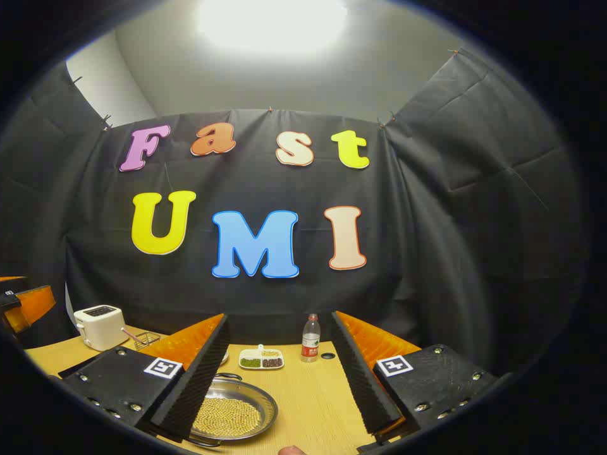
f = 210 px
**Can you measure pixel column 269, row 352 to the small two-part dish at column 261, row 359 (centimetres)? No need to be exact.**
About 7 centimetres apart.

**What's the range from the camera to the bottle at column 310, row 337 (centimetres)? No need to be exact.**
I'd say 60 centimetres.

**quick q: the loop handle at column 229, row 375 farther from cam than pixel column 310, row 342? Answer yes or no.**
No

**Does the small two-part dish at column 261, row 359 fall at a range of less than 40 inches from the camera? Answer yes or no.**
Yes

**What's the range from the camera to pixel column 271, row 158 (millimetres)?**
That's 873 millimetres.

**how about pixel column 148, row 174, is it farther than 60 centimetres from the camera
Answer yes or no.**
Yes

